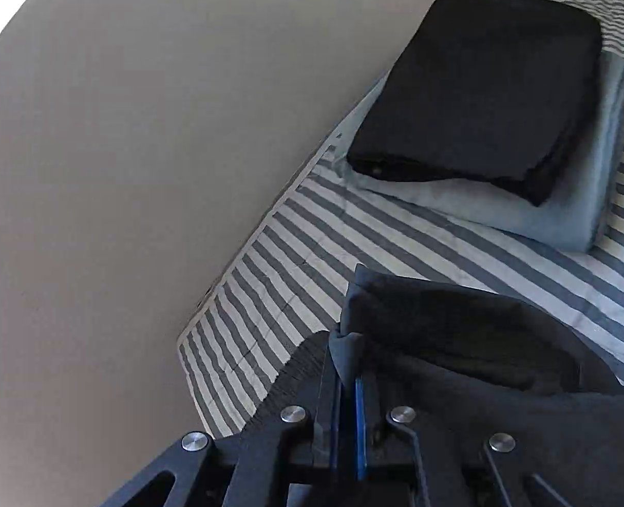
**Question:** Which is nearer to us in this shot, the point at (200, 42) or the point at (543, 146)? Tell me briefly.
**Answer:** The point at (543, 146) is in front.

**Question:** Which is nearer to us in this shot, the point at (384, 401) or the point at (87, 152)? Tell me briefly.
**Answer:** The point at (384, 401) is in front.

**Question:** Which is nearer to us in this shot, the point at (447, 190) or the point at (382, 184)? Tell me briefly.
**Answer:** The point at (447, 190) is in front.

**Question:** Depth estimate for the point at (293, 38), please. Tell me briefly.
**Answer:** It's 31.5 cm away.

